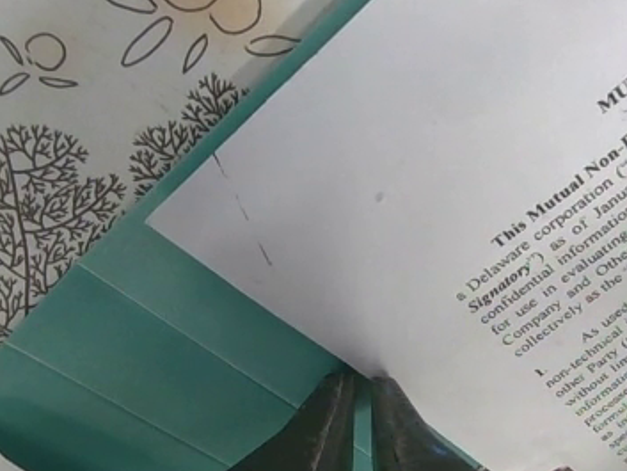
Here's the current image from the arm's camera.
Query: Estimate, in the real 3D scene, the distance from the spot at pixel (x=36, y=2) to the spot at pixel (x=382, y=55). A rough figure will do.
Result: 5 centimeters.
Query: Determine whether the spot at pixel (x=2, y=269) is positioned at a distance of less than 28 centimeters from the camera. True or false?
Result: True.
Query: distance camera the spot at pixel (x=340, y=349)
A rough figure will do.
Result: 14 centimeters.
